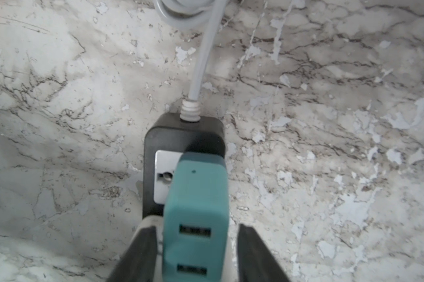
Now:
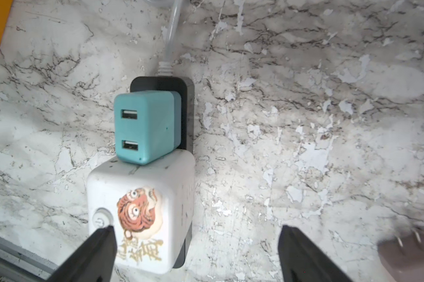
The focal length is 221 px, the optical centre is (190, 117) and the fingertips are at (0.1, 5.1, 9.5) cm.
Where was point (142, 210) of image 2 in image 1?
out of view
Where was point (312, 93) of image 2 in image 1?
[356, 139]
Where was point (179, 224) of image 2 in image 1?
out of view
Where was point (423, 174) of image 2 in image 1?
out of view
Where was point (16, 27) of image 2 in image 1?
out of view
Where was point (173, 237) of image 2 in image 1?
out of view
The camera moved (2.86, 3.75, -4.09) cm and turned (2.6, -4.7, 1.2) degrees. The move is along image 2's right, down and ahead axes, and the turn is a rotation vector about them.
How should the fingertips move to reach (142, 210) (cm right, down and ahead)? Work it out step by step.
Match in image 1: out of view, so can't triangulate
Depth by eye ~ 12.6 cm
Right of the camera ~ -2.8 cm
Down from the camera ~ 4.9 cm
From the fingertips = (right, down, depth) - fingertips = (-2.8, 4.9, 12.6) - (0.1, 5.1, 9.5) = (-2.9, -0.2, 3.1) cm
Would closing now pinch that exact spot? no
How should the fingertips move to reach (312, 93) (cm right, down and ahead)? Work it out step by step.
Match in image 1: (356, 139)
Lens distortion: small
With the camera's turn undone = (356, 139) rotated by (-2.6, 4.7, -1.2) degrees = (388, 147)
Shift in x = 388 - 312 = 76 px
Pixels from centre = 388 - 190 = 198 px
Depth = (focal length * move right - pixels from centre * move ahead) / shift = (221 * 2.86 - 198 * (-4.09)) / 76 = (632.06 - (-809.82)) / 76 = 1441.88 / 76 = 19.0 cm
Right of the camera ~ 10.5 cm
Down from the camera ~ -1.9 cm
From the fingertips = (right, down, depth) - fingertips = (10.5, -1.9, 19.0) - (0.1, 5.1, 9.5) = (10.4, -7.0, 9.5) cm
Would closing now pinch that exact spot? no
